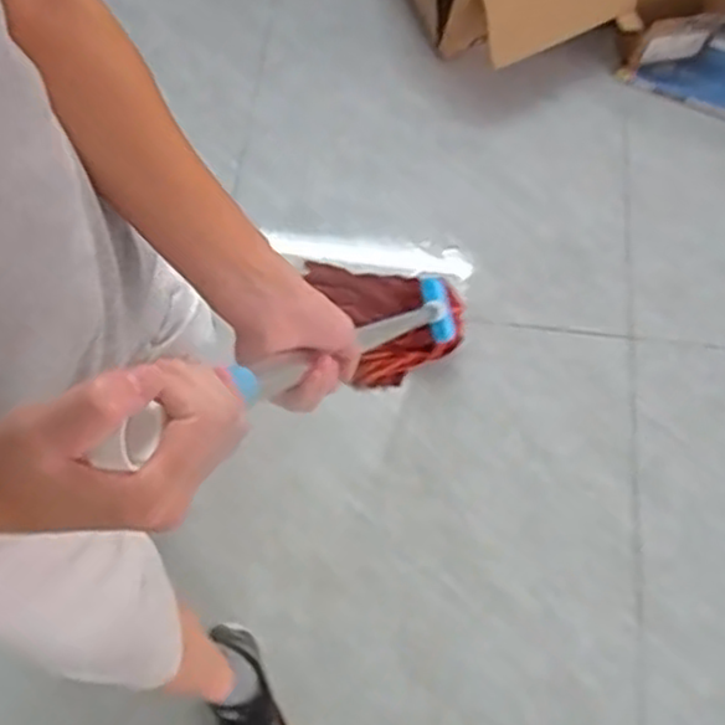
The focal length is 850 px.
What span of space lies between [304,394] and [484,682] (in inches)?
36.80

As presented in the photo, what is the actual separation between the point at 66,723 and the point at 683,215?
1375 mm

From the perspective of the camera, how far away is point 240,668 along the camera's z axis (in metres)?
1.30

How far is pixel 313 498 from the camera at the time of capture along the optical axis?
150.6 centimetres

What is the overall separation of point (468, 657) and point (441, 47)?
1197 mm

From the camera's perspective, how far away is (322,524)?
149.3cm

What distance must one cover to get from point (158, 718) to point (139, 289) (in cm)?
97.0

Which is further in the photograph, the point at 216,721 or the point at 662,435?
the point at 662,435

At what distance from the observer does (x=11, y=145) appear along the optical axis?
0.35 meters

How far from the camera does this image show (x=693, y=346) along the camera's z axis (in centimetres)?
158.0

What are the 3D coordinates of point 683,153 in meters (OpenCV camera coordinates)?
(0.641, -0.421, 1.668)

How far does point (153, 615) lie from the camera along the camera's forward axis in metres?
0.89

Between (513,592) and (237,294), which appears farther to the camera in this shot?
(513,592)

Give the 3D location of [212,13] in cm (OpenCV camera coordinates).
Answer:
(-33.5, -78.6, 185.0)

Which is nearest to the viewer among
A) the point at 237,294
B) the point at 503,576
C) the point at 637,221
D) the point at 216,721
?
the point at 237,294

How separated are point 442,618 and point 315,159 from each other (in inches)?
36.41

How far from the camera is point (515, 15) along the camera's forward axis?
5.266 ft

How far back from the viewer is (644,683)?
139.2 cm

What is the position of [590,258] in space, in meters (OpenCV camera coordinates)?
(0.442, -0.205, 1.638)

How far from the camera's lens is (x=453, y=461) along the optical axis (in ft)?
4.95

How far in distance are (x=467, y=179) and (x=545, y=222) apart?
0.597 feet

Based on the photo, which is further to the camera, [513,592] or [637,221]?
[637,221]

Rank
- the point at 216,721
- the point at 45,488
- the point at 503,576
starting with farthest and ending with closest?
the point at 503,576, the point at 216,721, the point at 45,488
